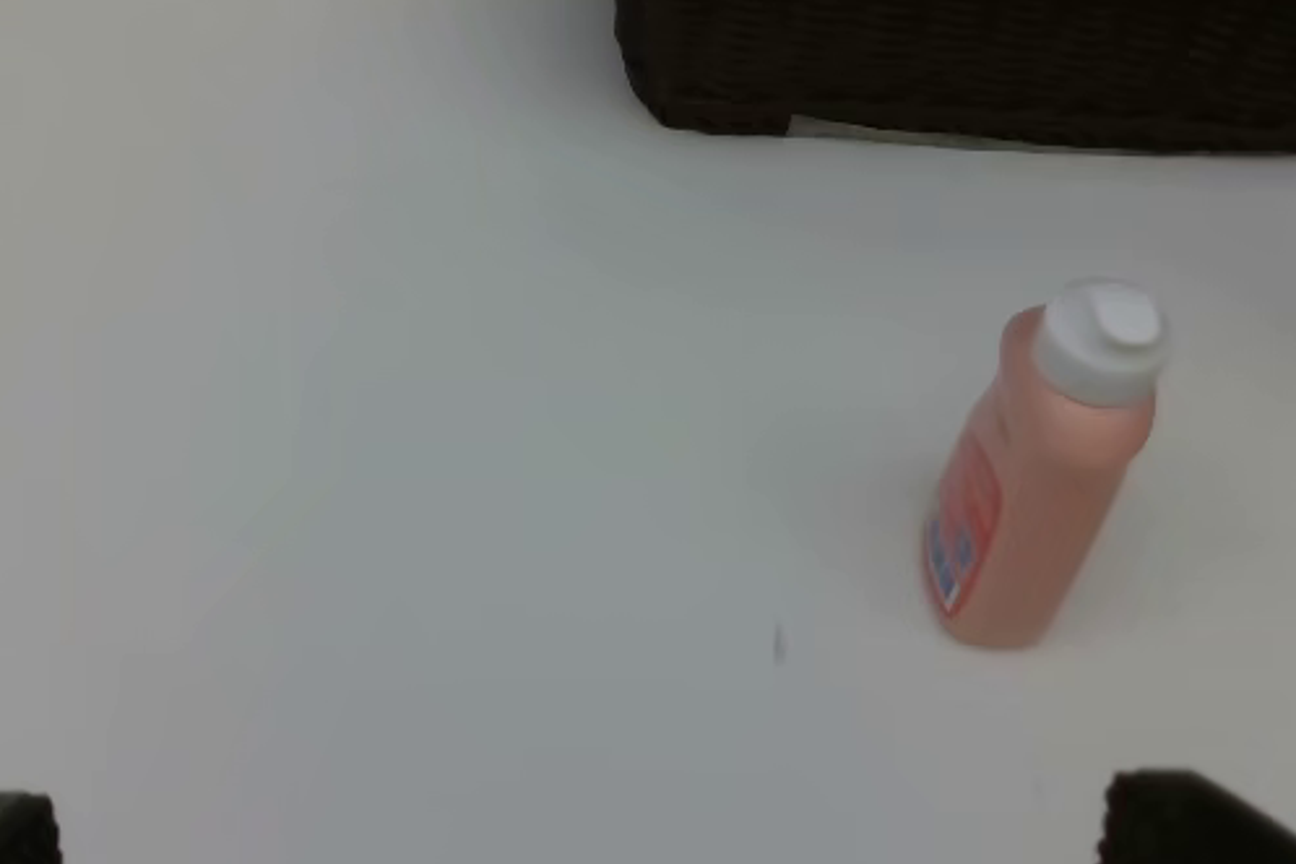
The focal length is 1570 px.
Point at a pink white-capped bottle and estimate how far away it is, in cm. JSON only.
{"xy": [1037, 469], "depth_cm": 35.1}
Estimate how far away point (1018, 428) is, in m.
0.350
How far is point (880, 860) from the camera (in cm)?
37.8
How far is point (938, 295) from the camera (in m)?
0.492
